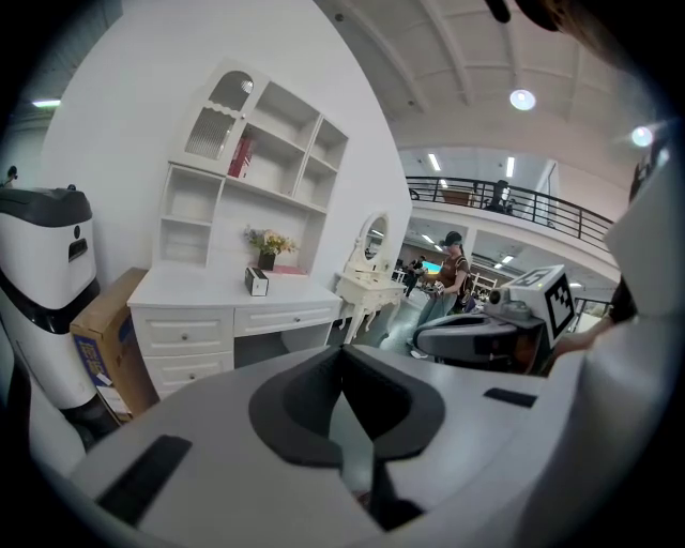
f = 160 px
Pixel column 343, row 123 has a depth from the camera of 119 centimetres.
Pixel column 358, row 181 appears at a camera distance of 156 centimetres.
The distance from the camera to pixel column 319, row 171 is 115 centimetres.
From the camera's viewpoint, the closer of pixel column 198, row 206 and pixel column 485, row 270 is pixel column 198, row 206.
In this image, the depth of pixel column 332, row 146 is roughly 114 centimetres.
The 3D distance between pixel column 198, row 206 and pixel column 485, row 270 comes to 583 centimetres.
